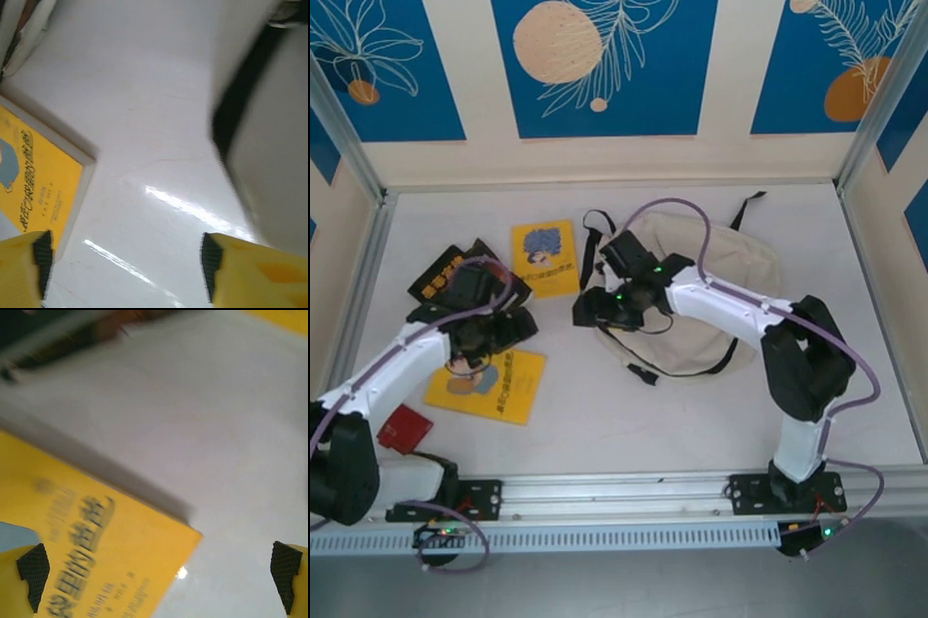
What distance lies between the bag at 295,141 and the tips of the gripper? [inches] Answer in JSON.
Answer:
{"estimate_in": 4.3}
